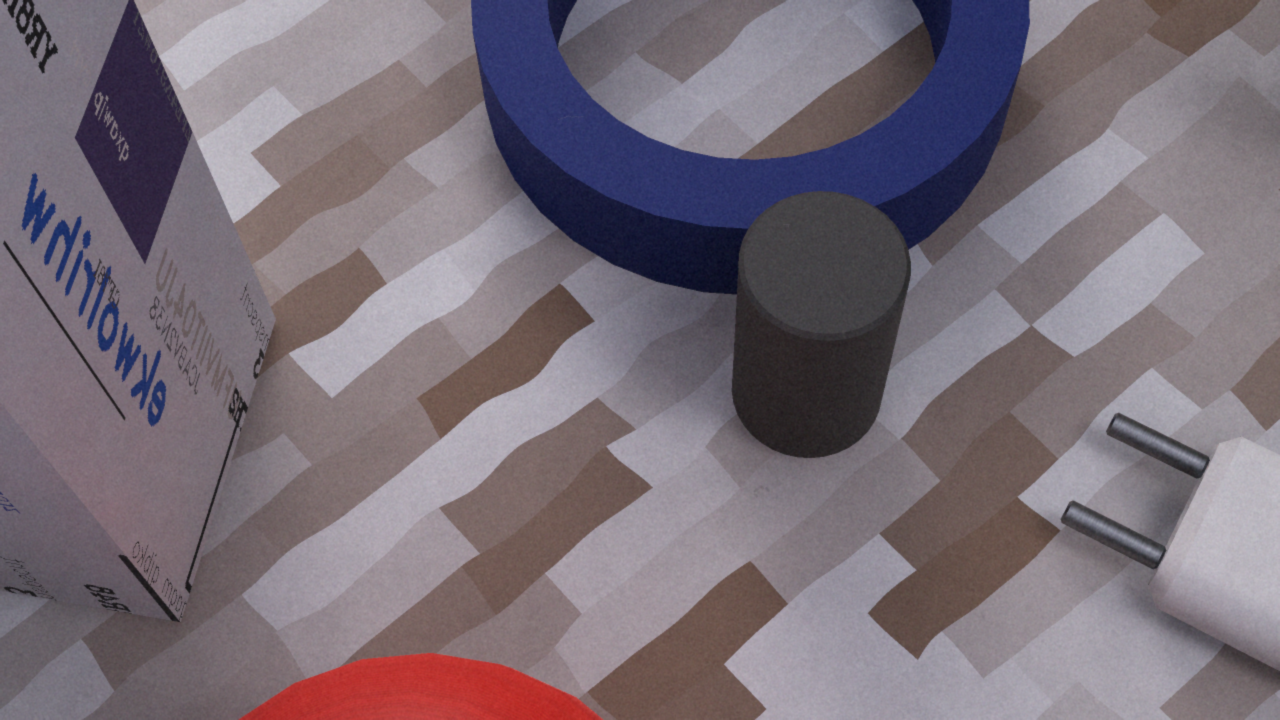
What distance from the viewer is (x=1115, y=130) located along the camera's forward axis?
340mm

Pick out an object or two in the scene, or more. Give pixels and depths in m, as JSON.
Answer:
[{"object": "plug", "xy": [1209, 540], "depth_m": 0.286}]

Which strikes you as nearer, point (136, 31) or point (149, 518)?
point (136, 31)

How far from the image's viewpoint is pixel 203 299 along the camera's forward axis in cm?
28.6

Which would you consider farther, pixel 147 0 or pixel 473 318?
pixel 147 0

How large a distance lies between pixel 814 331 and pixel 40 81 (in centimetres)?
11.8

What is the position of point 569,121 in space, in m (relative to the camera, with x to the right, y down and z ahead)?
(-0.013, -0.043, 0.315)

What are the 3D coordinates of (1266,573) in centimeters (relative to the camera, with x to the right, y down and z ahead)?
(10.2, 3.5, 28.3)

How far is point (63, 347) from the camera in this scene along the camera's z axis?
0.774 ft

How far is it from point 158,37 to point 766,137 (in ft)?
0.413

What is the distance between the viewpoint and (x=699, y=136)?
34.2 cm

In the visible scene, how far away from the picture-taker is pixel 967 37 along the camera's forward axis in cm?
32.2

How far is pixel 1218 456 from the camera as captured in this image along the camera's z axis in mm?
295

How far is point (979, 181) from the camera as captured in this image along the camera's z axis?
336 mm

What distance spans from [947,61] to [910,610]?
10.0 cm

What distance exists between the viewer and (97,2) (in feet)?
0.754

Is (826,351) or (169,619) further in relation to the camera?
(169,619)

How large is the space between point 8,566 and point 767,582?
127mm
